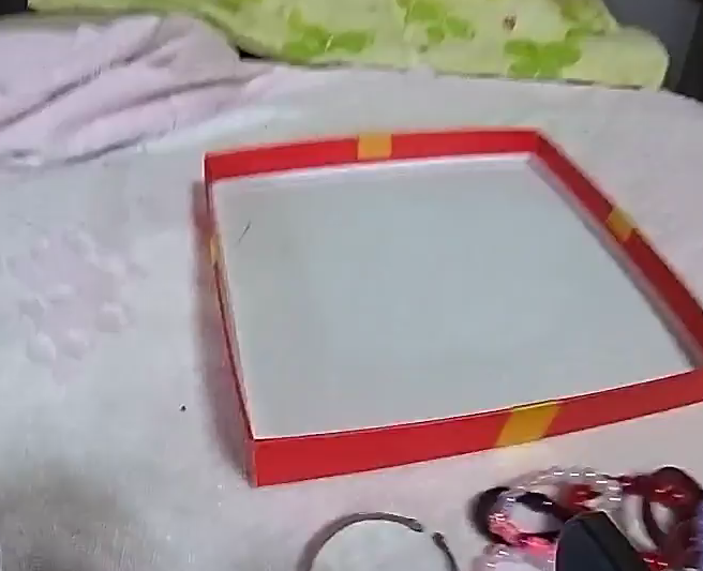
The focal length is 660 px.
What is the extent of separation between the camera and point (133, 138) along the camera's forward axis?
22.70 inches

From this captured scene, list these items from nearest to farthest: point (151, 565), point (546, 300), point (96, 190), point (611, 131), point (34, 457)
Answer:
point (151, 565) → point (34, 457) → point (546, 300) → point (96, 190) → point (611, 131)

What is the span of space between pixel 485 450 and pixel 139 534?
0.527ft

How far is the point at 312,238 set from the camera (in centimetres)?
41.9

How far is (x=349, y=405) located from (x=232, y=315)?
0.088 meters

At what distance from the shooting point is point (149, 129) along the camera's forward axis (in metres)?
0.581

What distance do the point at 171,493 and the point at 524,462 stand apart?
16.2 centimetres

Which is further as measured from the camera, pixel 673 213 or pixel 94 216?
pixel 673 213

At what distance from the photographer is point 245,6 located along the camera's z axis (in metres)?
0.809

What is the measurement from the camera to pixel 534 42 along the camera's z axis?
761 mm

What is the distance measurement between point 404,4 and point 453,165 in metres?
0.410

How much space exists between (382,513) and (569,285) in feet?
0.652

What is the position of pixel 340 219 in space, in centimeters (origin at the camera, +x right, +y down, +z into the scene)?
(-0.7, -4.4, 43.9)

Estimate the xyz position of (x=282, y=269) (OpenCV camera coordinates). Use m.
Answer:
(-0.041, -0.010, 0.393)

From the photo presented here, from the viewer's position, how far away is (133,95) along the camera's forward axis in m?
0.568

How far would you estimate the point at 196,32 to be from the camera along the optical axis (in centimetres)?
65.3

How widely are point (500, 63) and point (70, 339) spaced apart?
1.926 ft

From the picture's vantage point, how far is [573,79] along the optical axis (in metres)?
0.724

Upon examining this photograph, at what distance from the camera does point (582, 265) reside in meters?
0.411

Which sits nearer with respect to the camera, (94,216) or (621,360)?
(621,360)

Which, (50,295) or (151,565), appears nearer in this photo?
(151,565)

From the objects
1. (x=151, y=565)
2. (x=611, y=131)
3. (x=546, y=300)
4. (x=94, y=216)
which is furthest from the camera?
(x=611, y=131)

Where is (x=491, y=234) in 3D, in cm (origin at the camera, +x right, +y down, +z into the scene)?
(9.3, -3.4, 43.1)
